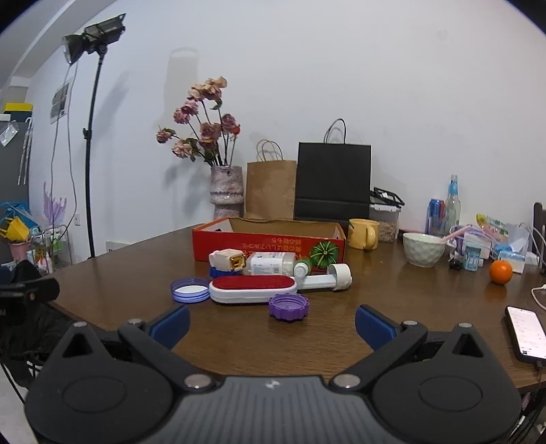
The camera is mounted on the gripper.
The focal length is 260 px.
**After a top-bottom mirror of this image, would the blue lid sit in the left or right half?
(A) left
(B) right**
(A)

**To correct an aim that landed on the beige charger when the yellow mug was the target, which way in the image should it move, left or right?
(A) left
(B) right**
(B)

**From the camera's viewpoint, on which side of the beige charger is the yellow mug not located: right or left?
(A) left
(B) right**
(A)

